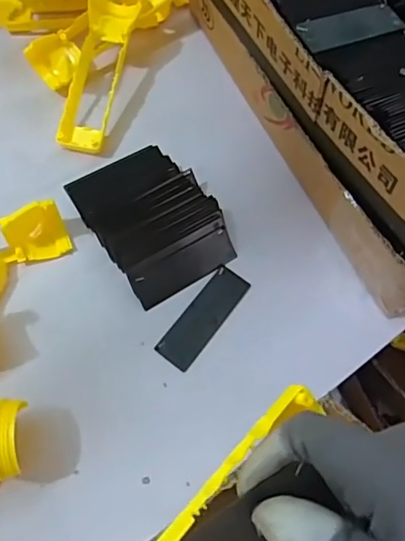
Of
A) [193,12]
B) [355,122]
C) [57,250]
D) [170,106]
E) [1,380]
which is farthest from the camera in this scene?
[193,12]

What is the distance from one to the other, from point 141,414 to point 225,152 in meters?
0.253

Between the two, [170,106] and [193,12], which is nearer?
[170,106]

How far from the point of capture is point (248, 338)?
41.4cm

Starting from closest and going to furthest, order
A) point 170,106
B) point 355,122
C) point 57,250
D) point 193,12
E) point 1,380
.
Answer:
point 355,122 → point 1,380 → point 57,250 → point 170,106 → point 193,12

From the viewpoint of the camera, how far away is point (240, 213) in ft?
1.527

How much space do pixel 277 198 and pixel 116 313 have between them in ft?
0.598

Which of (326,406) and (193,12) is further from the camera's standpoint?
(193,12)

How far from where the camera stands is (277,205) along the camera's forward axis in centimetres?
47.2

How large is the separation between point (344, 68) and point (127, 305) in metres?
0.245

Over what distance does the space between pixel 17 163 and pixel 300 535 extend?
0.403 m

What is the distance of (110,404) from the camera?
0.388 meters

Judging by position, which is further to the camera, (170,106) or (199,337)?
(170,106)

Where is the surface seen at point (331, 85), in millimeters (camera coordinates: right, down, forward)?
(89, -128, 349)

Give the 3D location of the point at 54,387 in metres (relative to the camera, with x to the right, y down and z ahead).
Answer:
(-0.111, 0.088, 0.391)

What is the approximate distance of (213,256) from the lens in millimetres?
431

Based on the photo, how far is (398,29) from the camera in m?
0.393

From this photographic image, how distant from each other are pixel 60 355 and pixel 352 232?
25.1 cm

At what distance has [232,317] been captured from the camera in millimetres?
422

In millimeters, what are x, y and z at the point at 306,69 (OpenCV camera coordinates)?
(76, -146, 365)

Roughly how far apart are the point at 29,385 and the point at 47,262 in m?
0.102

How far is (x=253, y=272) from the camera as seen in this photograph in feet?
1.447

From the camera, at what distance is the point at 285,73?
395 mm
